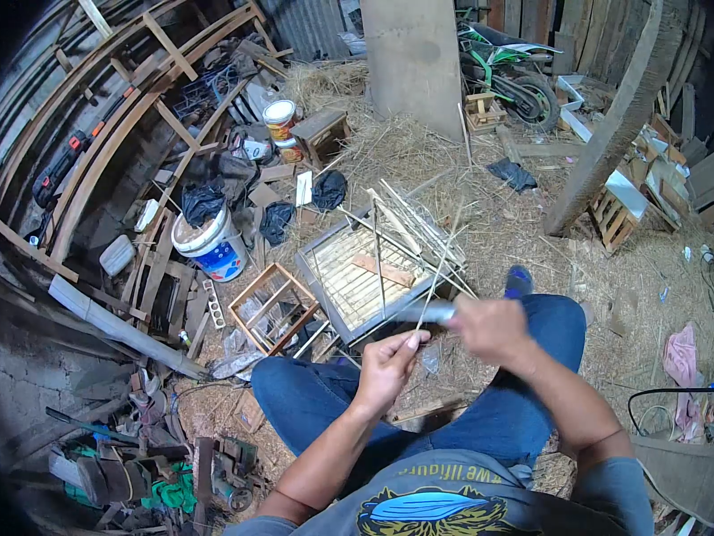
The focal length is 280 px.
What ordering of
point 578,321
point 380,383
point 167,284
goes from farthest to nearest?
point 167,284, point 578,321, point 380,383

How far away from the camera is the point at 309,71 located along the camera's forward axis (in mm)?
1590

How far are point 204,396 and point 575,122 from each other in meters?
2.424

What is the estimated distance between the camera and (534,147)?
1213mm

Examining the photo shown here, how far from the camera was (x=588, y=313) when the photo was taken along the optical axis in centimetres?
79.0

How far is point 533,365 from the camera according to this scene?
0.302m

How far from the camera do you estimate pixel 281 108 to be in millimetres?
1274

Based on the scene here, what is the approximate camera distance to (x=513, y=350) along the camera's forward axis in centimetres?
32.1

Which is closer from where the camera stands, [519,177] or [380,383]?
[380,383]

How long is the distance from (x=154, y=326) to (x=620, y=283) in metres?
2.383

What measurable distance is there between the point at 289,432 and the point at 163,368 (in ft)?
3.738

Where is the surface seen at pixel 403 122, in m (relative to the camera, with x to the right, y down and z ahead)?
(0.234, -0.774, 1.304)

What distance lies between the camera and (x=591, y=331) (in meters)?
0.760

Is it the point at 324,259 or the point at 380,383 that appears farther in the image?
the point at 324,259

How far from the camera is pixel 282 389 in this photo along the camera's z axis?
52.2 centimetres

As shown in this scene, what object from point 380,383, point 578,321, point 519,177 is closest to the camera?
point 380,383

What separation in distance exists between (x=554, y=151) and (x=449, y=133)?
635 mm

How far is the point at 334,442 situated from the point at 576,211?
100.5 cm

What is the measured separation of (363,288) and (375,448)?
420 millimetres

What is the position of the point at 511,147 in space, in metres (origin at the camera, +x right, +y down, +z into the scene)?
(0.789, -0.635, 1.162)

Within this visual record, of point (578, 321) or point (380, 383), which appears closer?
point (380, 383)

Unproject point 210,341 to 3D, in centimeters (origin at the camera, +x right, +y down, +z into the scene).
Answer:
(-72.5, 35.1, 118.5)

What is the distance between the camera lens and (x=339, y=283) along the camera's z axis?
0.782 metres
